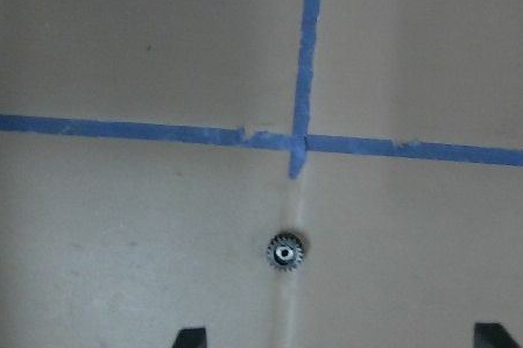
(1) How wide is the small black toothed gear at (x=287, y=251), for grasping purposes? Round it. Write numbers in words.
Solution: one inch
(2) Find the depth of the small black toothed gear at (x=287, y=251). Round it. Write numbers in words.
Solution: thirteen inches
